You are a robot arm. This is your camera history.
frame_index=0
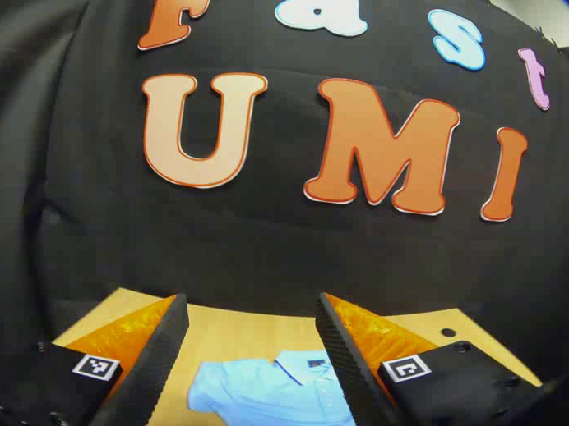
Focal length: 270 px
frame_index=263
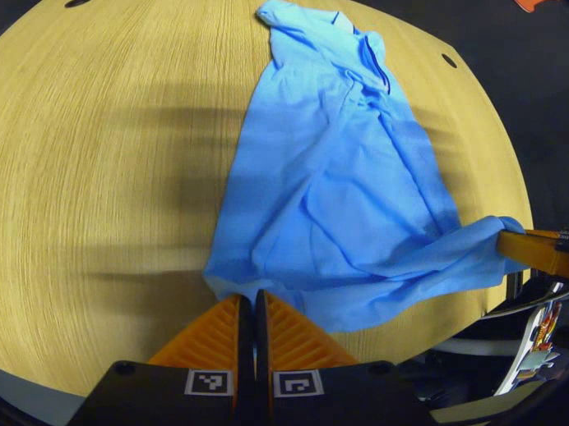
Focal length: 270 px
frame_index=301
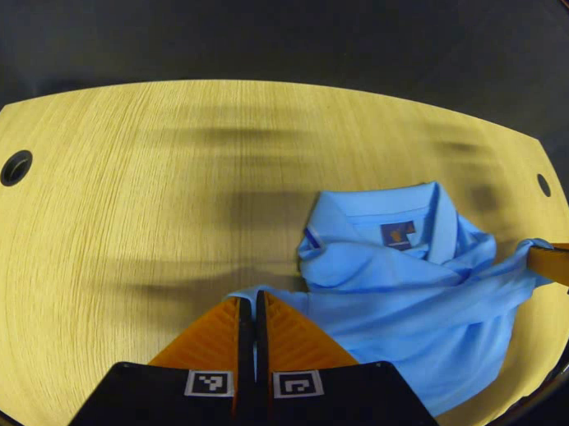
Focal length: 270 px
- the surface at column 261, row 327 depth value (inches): 4
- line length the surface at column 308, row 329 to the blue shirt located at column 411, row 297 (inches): 5
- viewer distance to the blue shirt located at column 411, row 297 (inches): 8
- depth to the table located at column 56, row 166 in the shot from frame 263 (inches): 7
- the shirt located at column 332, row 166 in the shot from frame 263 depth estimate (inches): 10
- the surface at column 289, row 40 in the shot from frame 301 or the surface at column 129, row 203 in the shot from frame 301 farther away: surface at column 289, row 40 in the shot from frame 301
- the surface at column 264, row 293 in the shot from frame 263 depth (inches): 6
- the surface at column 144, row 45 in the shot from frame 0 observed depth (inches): 20
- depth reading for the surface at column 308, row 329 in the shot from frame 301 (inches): 4
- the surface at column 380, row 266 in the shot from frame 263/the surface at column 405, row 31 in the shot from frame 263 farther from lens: surface at column 405, row 31 in the shot from frame 263
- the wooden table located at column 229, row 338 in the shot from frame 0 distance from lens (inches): 22
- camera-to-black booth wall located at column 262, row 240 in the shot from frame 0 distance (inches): 25
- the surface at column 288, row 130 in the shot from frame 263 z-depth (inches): 10
